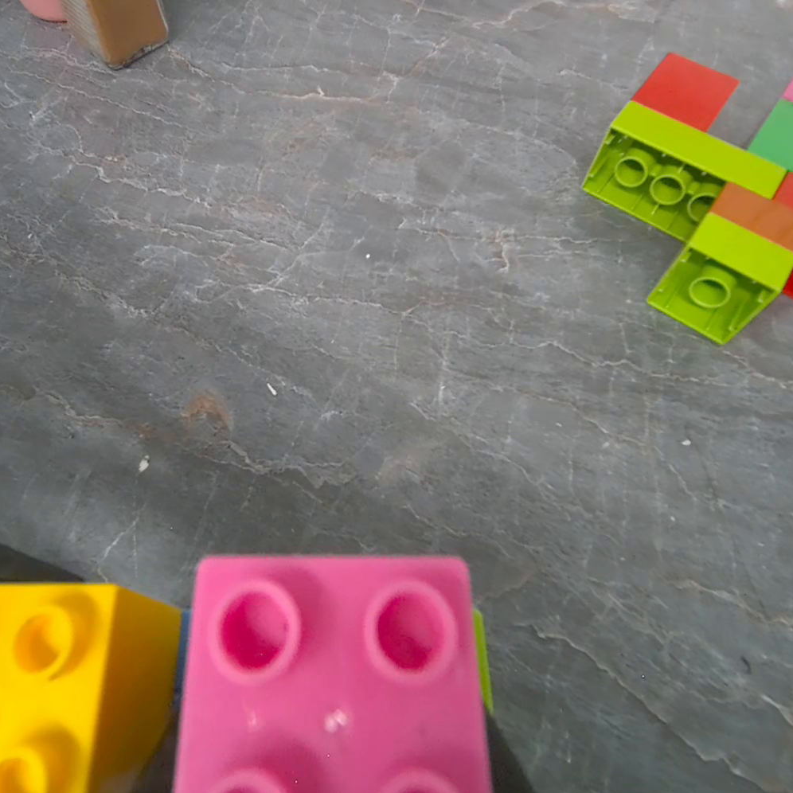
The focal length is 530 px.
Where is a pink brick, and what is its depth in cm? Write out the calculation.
Pixel: (334, 764)
Edge pixels: (182, 711), (482, 711)
Size in pixels = 482 - 182 = 300 px
Physical size ~ 3.0 cm
Distance from the camera = focal length * physical size / size in pixels = 530 * 3.0 / 300 = 5.3 cm
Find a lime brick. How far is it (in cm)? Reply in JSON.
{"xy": [732, 267], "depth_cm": 18.4}
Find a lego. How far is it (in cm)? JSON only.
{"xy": [663, 167], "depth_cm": 22.1}
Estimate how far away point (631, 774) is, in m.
0.148
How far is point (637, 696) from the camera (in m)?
0.156
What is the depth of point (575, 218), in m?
0.238
